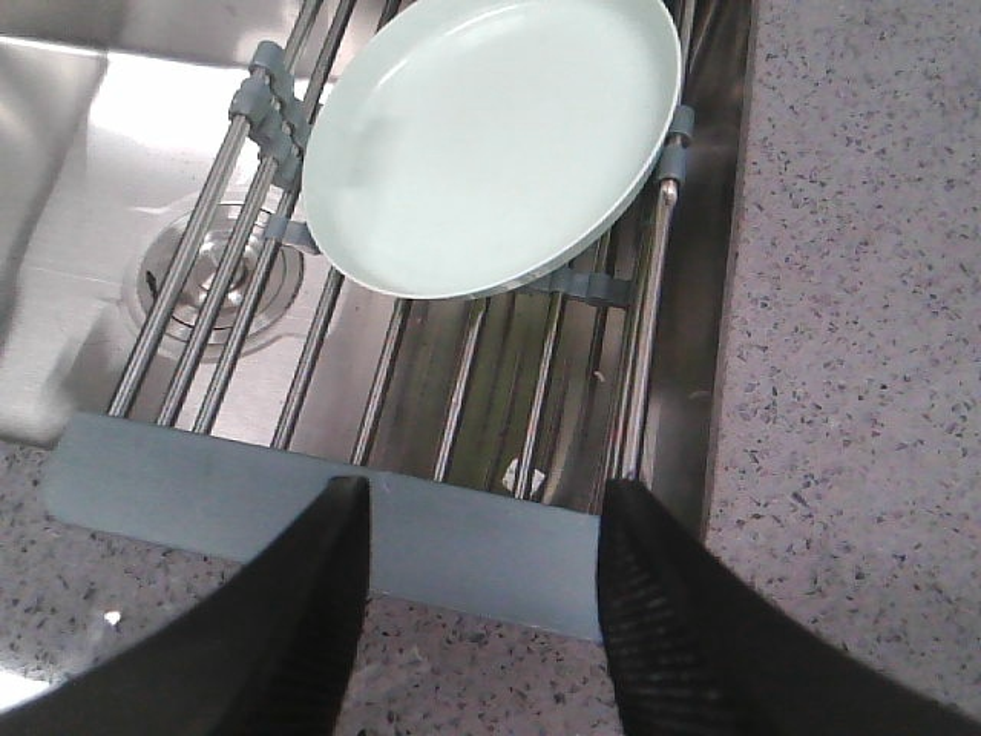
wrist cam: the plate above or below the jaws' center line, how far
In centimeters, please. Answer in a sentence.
Nudge it 3.4 centimeters up.

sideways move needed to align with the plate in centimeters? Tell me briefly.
About 0.6 centimeters right.

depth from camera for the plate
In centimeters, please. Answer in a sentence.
That's 36.6 centimeters.

